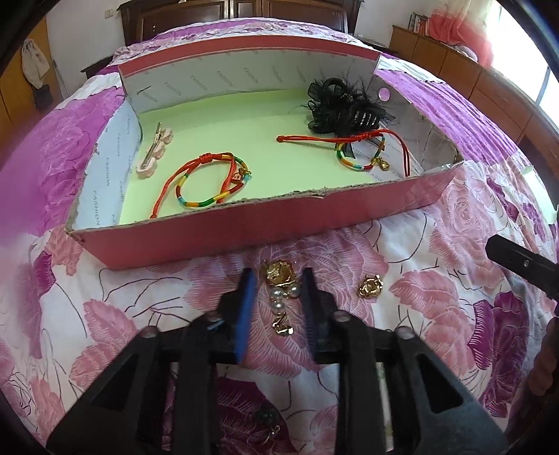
the surface at (251,394) camera range:
7.7 cm
distance camera to the red box at (105,182):
11.3 cm
viewer distance to the surface at (441,199):
15.9 cm
depth reading for the surface at (297,196):
8.6 cm
sensor-to-surface at (326,329) distance:
7.4 cm
camera range to the surface at (203,318):
7.7 cm
